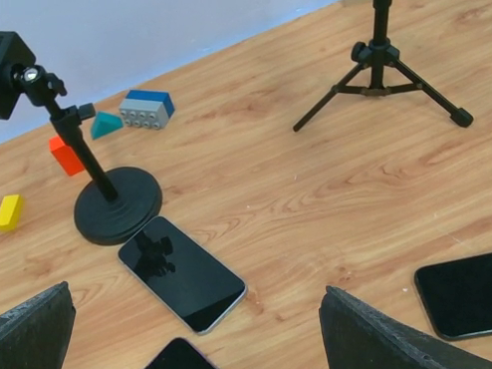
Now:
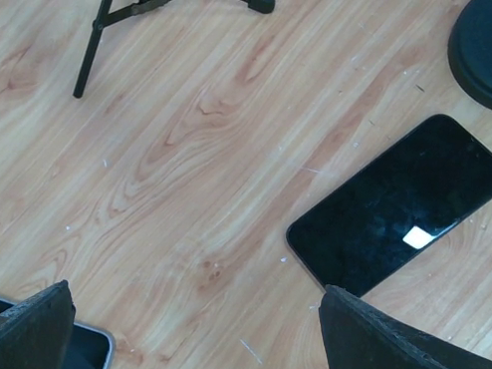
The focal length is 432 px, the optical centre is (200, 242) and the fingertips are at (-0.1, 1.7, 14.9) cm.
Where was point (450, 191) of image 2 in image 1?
out of view
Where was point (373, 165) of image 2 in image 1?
out of view
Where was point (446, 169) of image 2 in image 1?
out of view
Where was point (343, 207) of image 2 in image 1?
[470, 271]
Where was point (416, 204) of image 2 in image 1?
out of view
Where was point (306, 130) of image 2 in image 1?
[462, 211]
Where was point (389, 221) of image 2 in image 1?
out of view
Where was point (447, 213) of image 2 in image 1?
out of view
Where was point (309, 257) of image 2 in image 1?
[428, 294]
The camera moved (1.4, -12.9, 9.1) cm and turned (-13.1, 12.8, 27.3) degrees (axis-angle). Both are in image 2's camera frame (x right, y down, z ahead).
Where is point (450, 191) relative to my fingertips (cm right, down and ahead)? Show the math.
In image 1: out of view, so can't triangulate
Depth by eye ≈ 29.7 cm
Right of the camera ≈ 17.4 cm
Down from the camera ≈ -3.5 cm
From the fingertips = (right, down, depth) − fingertips = (17.4, -3.5, 29.7) − (-0.1, 1.7, 14.9) = (17.5, -5.2, 14.8) cm
If I closed now, would that point be between the fingertips? no
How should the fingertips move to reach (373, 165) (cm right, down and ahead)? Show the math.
In image 1: out of view, so can't triangulate
Depth by eye ≈ 31.4 cm
Right of the camera ≈ 12.7 cm
Down from the camera ≈ -5.7 cm
From the fingertips = (right, down, depth) − fingertips = (12.7, -5.7, 31.4) − (-0.1, 1.7, 14.9) = (12.8, -7.4, 16.5) cm
If I closed now, would that point be between the fingertips? no
